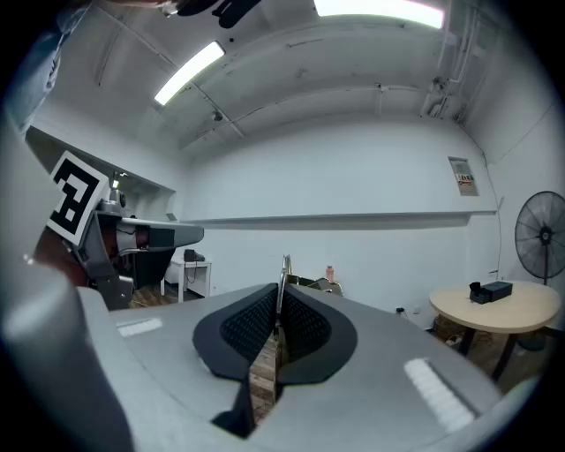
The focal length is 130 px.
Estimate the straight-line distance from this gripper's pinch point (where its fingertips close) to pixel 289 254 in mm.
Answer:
1651

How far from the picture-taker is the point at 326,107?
1639 millimetres

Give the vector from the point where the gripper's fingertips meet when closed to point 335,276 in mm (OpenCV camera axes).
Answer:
(623, 578, 1352)

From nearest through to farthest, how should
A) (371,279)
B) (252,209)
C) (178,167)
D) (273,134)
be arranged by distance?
(371,279), (252,209), (273,134), (178,167)

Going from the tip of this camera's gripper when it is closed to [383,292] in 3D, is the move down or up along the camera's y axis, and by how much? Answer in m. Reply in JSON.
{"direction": "down", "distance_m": 0.742}

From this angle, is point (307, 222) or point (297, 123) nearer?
point (307, 222)

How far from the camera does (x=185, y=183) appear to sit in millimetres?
2799

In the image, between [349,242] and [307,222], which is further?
[307,222]

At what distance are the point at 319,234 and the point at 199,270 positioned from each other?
7.354 ft

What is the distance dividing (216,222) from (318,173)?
6.290ft

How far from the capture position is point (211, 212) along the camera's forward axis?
7.213 feet

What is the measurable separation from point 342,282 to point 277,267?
83.5 cm

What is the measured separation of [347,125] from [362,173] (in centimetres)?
85.8

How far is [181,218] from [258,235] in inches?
80.51

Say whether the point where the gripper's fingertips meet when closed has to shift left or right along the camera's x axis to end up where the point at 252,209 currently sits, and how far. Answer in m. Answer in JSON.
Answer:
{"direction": "left", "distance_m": 0.423}

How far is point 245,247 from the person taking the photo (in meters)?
1.975

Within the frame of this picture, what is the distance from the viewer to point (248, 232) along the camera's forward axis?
6.600 feet

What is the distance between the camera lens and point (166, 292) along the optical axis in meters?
1.972

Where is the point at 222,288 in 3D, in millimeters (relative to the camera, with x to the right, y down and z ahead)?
(-1005, 1083, 1992)

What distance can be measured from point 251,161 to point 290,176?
2.656 feet

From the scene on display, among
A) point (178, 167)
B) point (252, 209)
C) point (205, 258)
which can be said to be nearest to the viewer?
point (252, 209)

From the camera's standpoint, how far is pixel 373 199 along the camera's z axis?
1.317m

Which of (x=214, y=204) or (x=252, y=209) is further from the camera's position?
(x=214, y=204)

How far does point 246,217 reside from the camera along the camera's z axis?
1.884m

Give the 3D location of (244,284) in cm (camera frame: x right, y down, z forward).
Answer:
(-57.1, 92.0, 185.8)

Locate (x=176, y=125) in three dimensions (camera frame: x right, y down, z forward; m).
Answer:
(-2.412, -2.209, 2.111)

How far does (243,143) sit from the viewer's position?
7.501 feet
